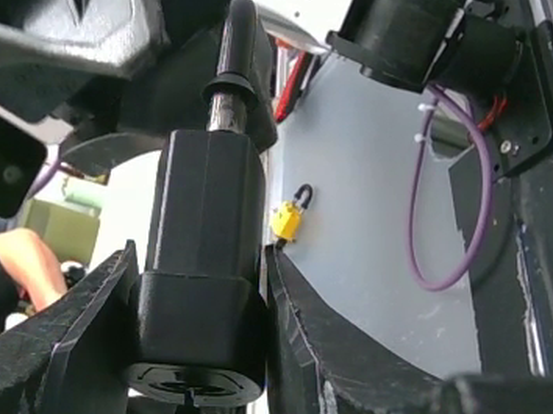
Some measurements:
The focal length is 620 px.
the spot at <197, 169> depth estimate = 120 mm.
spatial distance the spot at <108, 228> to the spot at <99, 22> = 2458 mm.
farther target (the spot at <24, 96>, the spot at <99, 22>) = The spot at <24, 96>.
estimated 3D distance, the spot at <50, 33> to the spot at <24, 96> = 70 mm.
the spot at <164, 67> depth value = 225 mm.
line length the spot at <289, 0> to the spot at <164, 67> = 294 mm.
